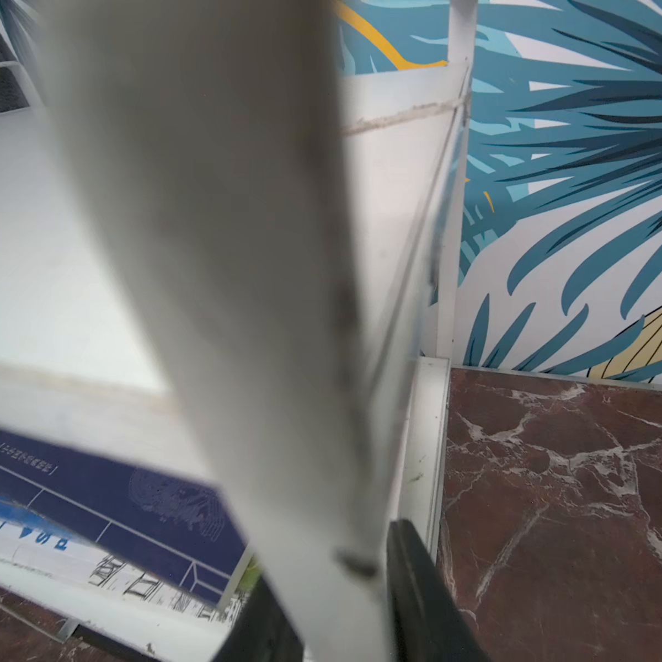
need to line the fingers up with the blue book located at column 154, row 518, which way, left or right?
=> left
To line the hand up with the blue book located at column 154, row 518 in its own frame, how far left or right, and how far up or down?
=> 9.1 cm left / 6.6 cm down
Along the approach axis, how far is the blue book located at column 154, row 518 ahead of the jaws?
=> about 5.5 cm
